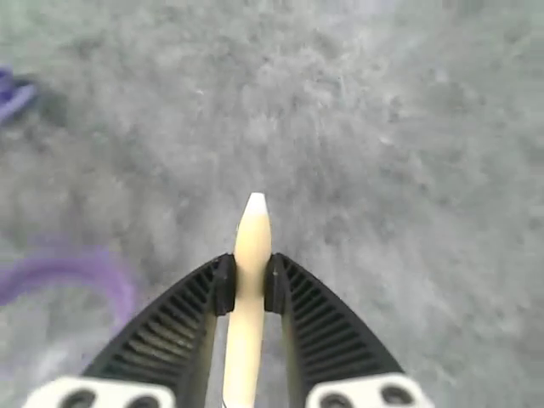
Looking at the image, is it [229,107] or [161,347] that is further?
[229,107]

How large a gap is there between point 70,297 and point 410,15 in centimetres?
19.0

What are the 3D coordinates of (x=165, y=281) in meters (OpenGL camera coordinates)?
(-0.046, -0.037, -0.174)

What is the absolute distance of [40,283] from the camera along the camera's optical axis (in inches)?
7.27

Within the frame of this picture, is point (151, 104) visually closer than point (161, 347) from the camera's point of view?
No

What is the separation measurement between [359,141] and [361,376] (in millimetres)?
95

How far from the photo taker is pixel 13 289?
0.615ft

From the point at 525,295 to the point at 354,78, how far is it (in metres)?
0.110

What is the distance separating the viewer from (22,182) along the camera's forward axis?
18.0 cm

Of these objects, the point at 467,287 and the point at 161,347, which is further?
the point at 467,287

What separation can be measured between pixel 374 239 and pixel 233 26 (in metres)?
0.103

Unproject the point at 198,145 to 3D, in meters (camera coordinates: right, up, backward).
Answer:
(-0.029, 0.023, -0.163)

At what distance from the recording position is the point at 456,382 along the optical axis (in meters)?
0.163

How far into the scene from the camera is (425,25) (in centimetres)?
14.4

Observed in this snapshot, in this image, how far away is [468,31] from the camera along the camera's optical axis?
0.465 feet

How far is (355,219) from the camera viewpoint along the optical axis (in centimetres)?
15.8

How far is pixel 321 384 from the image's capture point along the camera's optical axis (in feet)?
0.270
